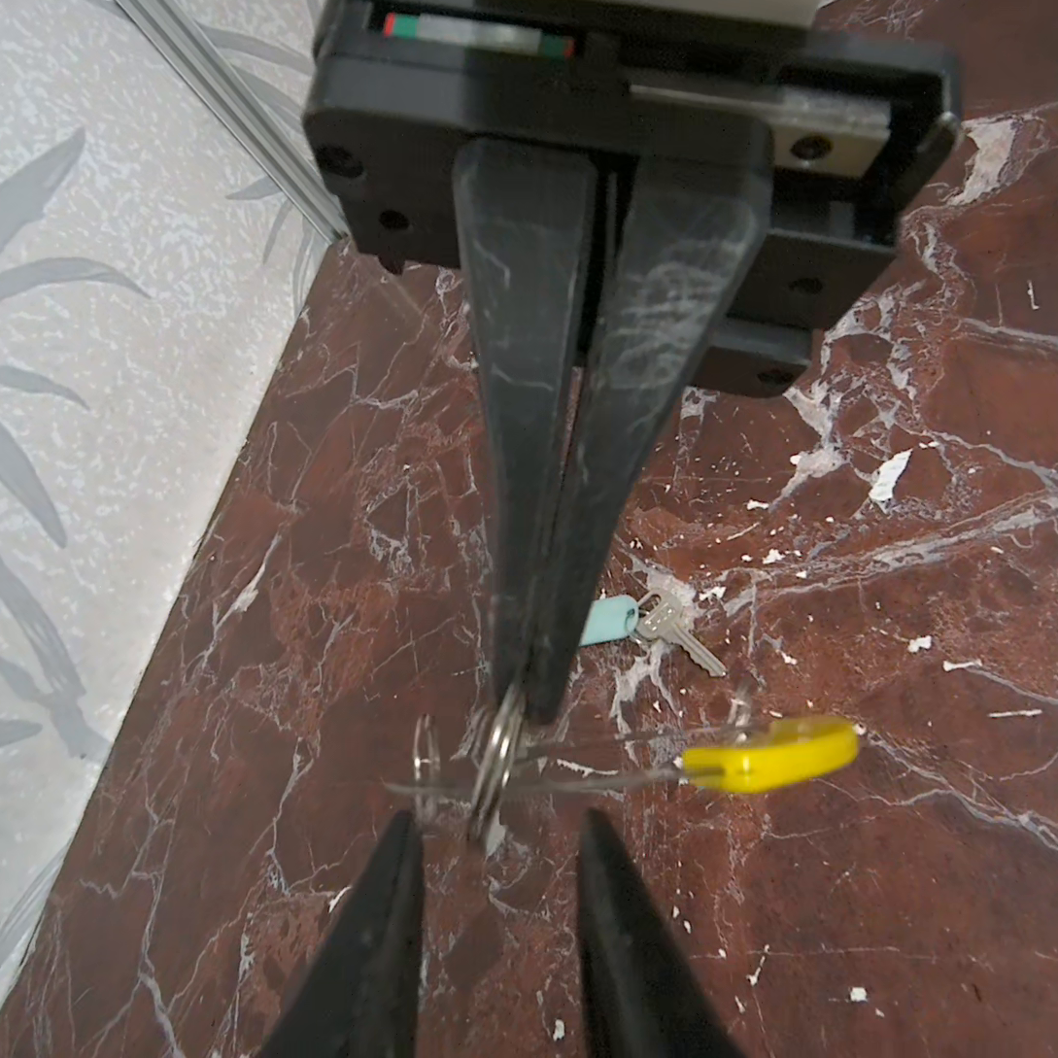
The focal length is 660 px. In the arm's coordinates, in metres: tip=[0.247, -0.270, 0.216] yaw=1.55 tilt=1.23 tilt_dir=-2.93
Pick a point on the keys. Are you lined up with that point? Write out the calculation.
Keys: at (615, 622)
Spot straight below the gripper: (819, 967)
Error right in the image: about -0.055 m
Error up in the image: about 0.135 m
Image right, in the arm's axes = (cos(yaw), sin(yaw)) = (cos(1.55), sin(1.55)) = (0.021, 1.000)
Image up, in the arm's axes = (-sin(yaw), cos(yaw)) = (-1.000, 0.021)
Move = error right * image right + error up * image up = -0.055 * (0.021, 1.000) + 0.135 * (-1.000, 0.021) = (-0.136, -0.052) m
Target = tip + move = (0.247, -0.270) + (-0.136, -0.052) = (0.111, -0.322) m
Distance to move = sqrt((-0.136)^2 + (-0.052)^2) = 0.146 m
Lined up (within 0.02 m)? 0.146 >= 0.02, so no
